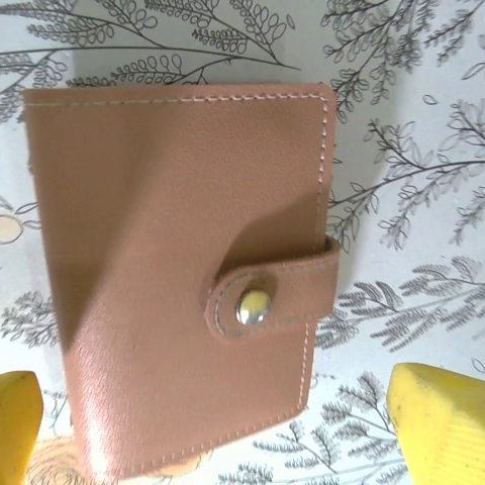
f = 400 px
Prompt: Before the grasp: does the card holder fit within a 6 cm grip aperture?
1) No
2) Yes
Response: 1)

